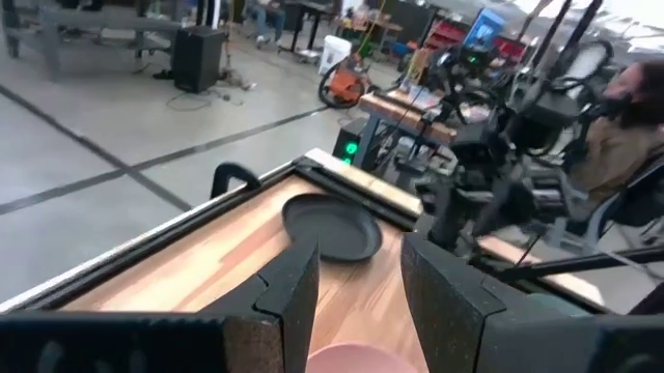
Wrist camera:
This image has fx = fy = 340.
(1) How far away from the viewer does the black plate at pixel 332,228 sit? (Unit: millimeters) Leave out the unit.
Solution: 652
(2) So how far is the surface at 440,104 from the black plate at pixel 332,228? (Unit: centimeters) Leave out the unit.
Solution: 137.1
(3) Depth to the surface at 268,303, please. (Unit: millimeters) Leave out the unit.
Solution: 61
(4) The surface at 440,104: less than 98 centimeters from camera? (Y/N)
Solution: N
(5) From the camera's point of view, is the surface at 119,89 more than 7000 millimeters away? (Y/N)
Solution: N
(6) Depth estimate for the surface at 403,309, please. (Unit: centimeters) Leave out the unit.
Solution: 53.1
